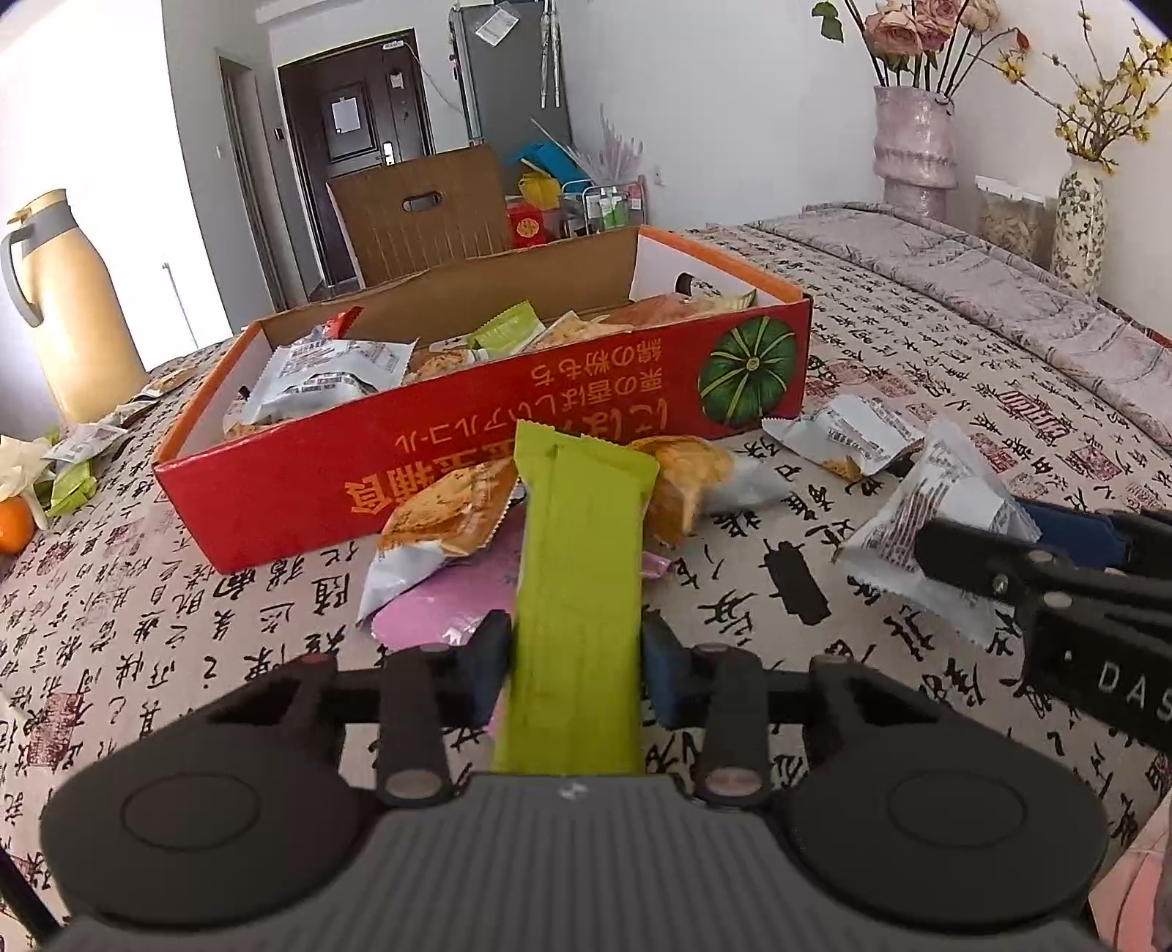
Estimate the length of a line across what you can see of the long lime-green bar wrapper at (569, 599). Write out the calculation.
Real size ≈ 3.3 cm
Edge pixels: (517, 597), (641, 604)
Apparent size = sqrt((641 - 517)^2 + (604 - 597)^2) = 124 px
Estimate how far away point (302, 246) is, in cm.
354.6
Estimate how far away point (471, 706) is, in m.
0.094
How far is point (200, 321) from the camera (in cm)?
217.8
